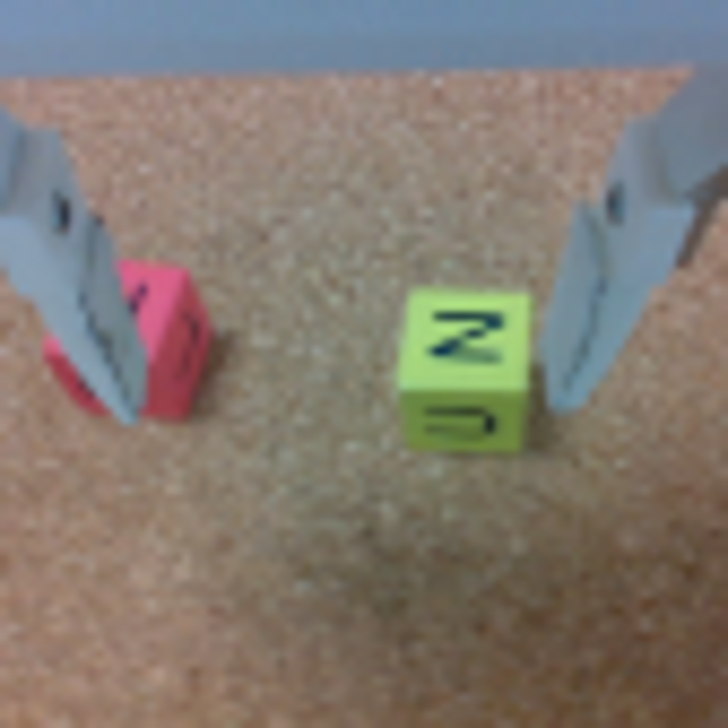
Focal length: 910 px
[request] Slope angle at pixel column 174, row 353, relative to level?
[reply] about 88 degrees
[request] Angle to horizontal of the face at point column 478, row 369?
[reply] about 3 degrees
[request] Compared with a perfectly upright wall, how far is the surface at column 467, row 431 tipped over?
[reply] about 4 degrees
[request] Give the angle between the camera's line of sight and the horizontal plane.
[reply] about 56 degrees
